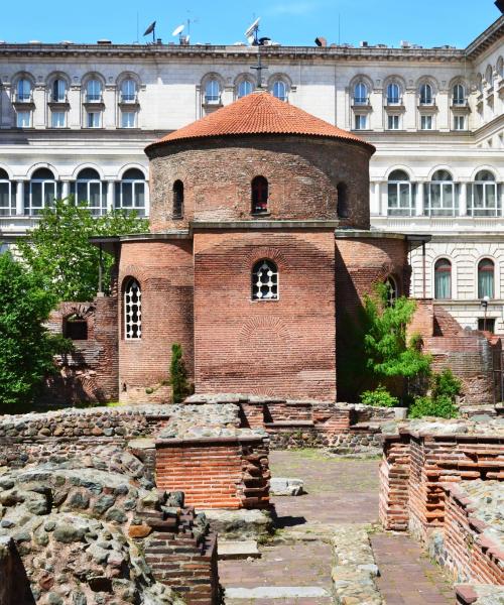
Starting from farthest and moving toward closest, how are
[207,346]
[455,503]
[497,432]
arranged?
[207,346] → [497,432] → [455,503]

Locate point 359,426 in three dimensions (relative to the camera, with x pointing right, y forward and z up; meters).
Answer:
(2.26, 23.44, -2.60)

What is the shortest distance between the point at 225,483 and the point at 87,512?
5.61m

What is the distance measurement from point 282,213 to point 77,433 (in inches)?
519

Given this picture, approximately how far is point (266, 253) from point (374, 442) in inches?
271

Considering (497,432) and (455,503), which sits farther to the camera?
(497,432)

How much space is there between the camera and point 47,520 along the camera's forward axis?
672 centimetres

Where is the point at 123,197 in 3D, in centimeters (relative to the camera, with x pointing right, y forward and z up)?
(-666, 5769, 546)

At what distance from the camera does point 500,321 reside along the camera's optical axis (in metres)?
56.9

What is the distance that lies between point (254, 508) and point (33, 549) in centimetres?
643

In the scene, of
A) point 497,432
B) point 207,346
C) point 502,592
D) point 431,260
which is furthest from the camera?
point 431,260

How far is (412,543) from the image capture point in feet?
39.8

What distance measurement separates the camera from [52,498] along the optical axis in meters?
7.24

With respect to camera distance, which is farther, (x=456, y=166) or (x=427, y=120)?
(x=427, y=120)

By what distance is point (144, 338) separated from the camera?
3023 cm

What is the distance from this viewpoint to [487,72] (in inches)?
2734

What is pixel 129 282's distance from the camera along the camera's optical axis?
31.1 metres

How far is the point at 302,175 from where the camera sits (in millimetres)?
31281

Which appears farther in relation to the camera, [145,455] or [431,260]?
[431,260]

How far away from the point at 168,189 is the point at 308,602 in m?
24.2

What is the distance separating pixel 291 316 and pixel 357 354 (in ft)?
7.79

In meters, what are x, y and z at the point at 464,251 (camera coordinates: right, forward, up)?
(10.83, 56.81, 2.60)

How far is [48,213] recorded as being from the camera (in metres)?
46.6
